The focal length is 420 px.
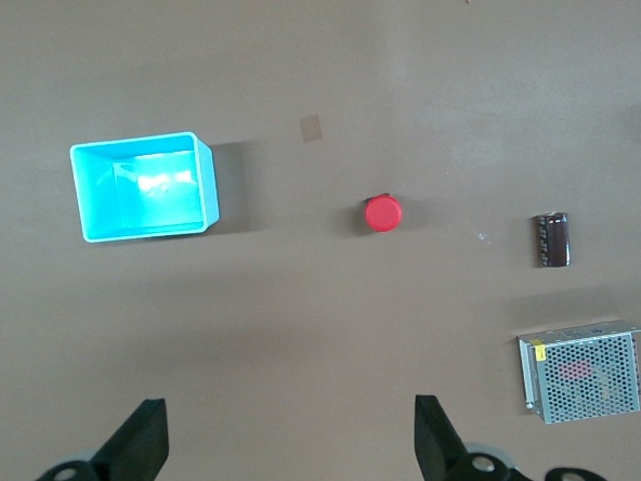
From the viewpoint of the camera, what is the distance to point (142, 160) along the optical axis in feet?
1.735

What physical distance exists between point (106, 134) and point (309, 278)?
0.314m

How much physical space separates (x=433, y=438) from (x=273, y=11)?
51.1 cm

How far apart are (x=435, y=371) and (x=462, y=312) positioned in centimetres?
8.4

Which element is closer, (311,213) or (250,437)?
(311,213)

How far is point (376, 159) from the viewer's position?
0.512 m

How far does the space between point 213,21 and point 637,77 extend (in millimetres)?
499

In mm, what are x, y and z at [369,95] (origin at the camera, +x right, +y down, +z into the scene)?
(59, -173, 504)

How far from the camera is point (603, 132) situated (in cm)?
49.2

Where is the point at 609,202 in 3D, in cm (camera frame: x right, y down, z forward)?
(34.6, -4.6, 50.0)

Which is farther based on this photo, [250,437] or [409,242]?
[250,437]

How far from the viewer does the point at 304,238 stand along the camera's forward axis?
52.7cm

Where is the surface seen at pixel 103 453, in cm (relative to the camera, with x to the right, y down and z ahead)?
(-6.1, 6.0, 11.5)

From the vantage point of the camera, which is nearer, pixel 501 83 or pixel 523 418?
pixel 501 83

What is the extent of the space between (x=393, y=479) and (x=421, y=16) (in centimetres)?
58.5

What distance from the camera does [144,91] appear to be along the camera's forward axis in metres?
0.520

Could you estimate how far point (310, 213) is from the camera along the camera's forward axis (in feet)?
1.718

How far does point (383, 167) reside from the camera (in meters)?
0.512

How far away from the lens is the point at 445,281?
52.2 centimetres

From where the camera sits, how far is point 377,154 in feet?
1.677

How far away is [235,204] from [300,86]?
0.538ft
